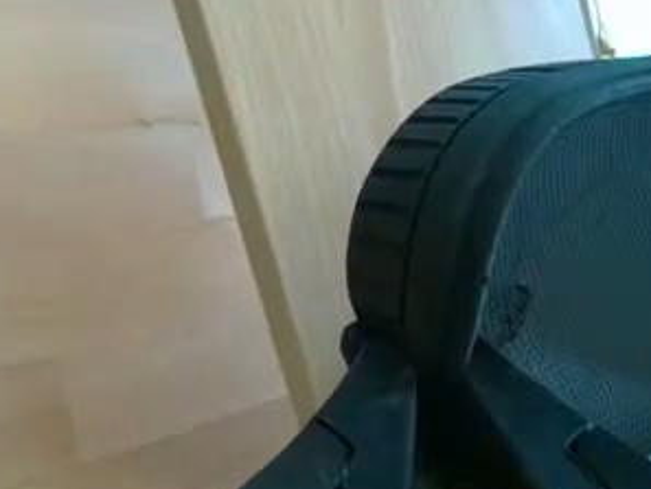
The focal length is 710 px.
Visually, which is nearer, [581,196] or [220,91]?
[581,196]

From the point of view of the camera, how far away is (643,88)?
124 millimetres

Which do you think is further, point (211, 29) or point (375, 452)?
point (211, 29)

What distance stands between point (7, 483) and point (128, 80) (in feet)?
0.593

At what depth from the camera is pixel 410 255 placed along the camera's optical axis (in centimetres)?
10.1

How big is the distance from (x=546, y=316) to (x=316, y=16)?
4.96 inches

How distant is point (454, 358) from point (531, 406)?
0.050 ft

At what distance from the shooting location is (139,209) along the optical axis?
1.070 feet

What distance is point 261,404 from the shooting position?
0.355 m

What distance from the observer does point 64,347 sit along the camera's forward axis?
296 mm

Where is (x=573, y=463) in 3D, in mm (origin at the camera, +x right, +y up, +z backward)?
(23, -20, -65)

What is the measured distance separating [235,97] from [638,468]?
0.155 m

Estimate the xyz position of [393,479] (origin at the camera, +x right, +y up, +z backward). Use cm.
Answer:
(0.6, -2.1, -6.3)

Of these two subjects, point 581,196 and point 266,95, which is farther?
point 266,95

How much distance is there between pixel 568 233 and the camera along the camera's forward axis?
13.4cm

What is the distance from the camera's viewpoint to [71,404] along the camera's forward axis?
0.295 m

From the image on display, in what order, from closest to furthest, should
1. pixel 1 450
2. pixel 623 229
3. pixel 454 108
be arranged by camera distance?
pixel 454 108 → pixel 623 229 → pixel 1 450

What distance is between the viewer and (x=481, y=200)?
0.098 m

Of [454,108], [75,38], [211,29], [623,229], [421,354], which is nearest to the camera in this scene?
[421,354]

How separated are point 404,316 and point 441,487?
0.025 meters

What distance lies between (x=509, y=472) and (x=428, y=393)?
0.024 meters

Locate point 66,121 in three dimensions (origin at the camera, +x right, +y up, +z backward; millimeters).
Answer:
(-112, 53, -309)

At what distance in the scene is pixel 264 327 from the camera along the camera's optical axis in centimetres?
36.2
